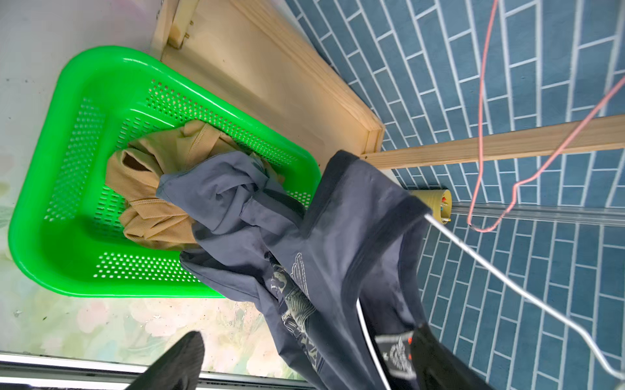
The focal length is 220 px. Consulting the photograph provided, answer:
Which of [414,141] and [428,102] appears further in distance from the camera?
[414,141]

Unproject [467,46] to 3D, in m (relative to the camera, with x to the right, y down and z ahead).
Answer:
(0.309, -0.291, 0.416)

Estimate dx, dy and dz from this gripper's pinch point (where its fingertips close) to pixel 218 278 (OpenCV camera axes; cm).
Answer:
(-13.3, 4.8, 23.9)

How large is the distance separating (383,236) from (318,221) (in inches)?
2.33

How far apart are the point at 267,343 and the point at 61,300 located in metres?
0.378

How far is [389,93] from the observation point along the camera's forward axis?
0.575 meters

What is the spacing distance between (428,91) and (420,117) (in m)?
0.078

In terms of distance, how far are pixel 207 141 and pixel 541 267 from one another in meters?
0.918

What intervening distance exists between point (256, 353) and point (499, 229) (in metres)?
0.834

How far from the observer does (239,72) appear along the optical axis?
0.415m

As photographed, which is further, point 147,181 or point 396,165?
point 396,165

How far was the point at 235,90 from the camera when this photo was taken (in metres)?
0.413

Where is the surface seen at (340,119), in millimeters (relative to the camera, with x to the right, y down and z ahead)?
(95, -228, 598)

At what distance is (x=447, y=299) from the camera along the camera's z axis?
73.5 cm

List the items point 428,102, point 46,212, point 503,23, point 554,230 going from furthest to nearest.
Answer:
point 554,230, point 428,102, point 503,23, point 46,212

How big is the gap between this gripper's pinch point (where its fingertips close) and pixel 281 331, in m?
0.302

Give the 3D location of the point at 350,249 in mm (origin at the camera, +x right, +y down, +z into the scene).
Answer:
(38, 32, 183)

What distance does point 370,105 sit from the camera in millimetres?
635

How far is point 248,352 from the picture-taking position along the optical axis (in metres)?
0.489

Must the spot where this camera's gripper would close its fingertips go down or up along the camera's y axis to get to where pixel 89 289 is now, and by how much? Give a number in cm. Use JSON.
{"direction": "down", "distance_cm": 3.2}

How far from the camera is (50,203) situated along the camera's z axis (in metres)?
0.227

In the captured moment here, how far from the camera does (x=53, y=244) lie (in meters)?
0.240

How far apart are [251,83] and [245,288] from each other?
0.360m

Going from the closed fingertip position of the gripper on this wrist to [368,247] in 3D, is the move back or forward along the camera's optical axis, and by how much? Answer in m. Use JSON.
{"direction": "forward", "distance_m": 0.077}

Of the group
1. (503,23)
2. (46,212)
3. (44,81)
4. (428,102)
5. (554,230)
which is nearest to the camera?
(46,212)

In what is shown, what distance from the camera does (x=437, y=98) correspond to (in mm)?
529

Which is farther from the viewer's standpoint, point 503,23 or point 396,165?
point 396,165
